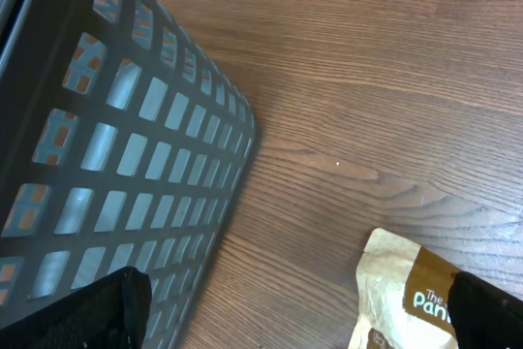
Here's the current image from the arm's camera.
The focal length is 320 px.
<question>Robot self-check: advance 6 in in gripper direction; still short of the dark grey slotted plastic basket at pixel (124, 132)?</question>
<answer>nope</answer>
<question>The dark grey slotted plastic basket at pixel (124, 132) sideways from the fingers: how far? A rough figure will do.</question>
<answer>Maybe 10 cm to the left.</answer>
